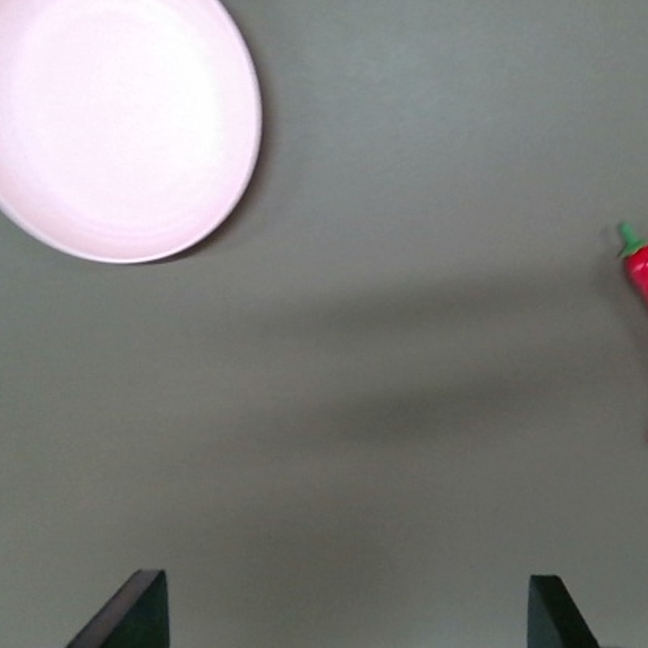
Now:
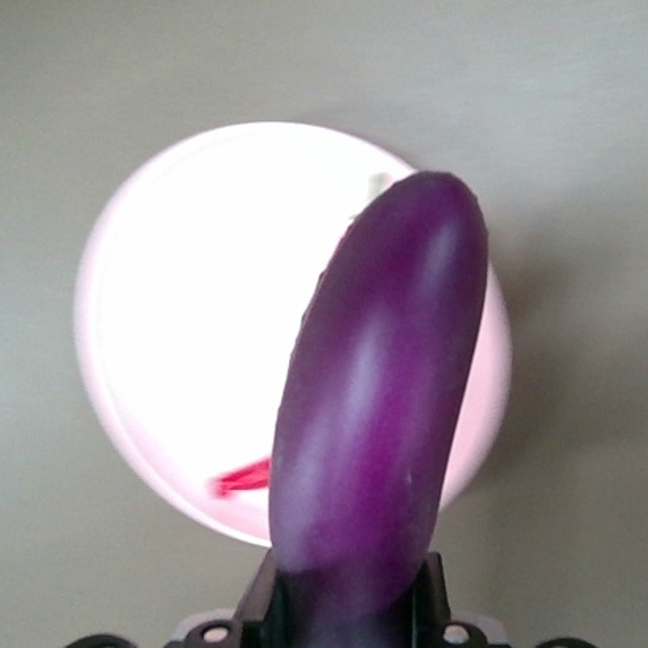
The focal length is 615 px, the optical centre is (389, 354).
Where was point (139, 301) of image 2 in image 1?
[15, 56]
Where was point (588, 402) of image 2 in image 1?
[323, 199]
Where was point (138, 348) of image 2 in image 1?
[7, 92]
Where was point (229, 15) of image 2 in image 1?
out of view
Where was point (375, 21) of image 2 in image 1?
out of view
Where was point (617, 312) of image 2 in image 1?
[348, 141]
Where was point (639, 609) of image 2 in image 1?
[336, 351]
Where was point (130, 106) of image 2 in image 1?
out of view
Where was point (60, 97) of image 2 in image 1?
out of view
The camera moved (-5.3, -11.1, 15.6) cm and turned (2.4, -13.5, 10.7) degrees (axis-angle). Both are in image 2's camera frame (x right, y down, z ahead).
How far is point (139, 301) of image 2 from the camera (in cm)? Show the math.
Same point in image 1: (15, 56)
Lens distortion: small
Corrected for the turn = (15, 56) rotated by (-2.4, 13.5, -10.7) degrees = (156, 170)
Shift in y = 170 - 301 = -131 px
Pixels from centre = 170 - 354 = -184 px
Depth = (focal length * move down - pixels from centre * move ahead) / shift = (615 * (-11.1) - (-184) * 15.6) / (-131) = (-6826.5 - (-2870.4)) / (-131) = -3956.1 / (-131) = 30.2 cm
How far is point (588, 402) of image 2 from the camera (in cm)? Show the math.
Same point in image 1: (323, 199)
Lens distortion: small
Corrected for the turn = (323, 199) rotated by (-2.4, 13.5, -10.7) degrees = (443, 228)
Shift in y = 228 - 402 = -174 px
Pixels from centre = 228 - 354 = -126 px
Depth = (focal length * move down - pixels from centre * move ahead) / shift = (615 * (-11.1) - (-126) * 15.6) / (-174) = (-6826.5 - (-1965.6)) / (-174) = -4860.9 / (-174) = 27.9 cm
